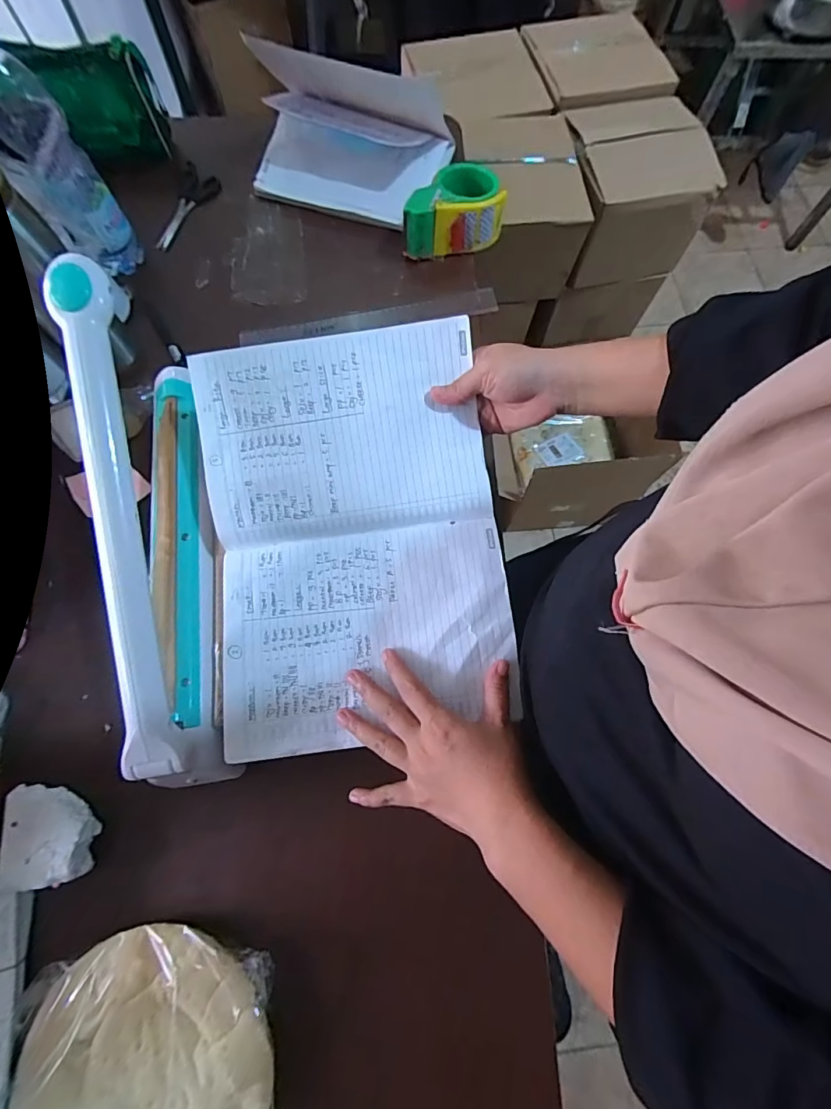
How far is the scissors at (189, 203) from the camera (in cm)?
64.6
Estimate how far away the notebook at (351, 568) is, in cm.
38.6
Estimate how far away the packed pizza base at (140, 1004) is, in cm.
34.8
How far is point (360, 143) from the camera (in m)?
0.54
